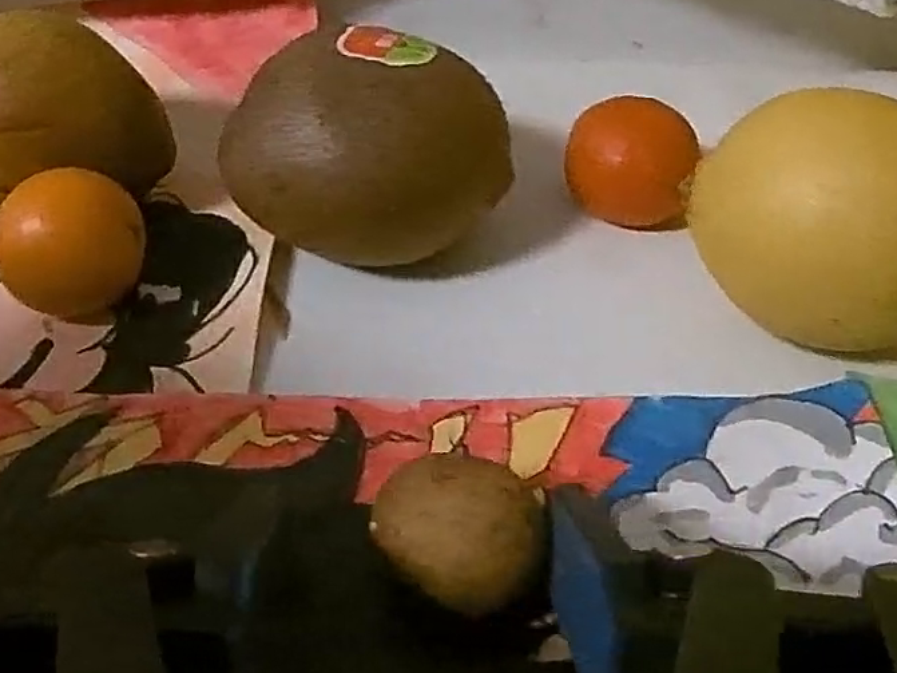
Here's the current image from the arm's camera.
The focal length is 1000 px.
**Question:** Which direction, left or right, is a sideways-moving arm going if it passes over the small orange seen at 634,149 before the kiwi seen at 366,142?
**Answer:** Left.

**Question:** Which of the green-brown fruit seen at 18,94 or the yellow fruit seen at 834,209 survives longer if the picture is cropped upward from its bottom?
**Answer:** The green-brown fruit.

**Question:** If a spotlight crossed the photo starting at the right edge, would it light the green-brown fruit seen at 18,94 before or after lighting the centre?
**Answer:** After.

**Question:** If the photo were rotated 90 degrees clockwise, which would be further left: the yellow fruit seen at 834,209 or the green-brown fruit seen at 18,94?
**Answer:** The yellow fruit.

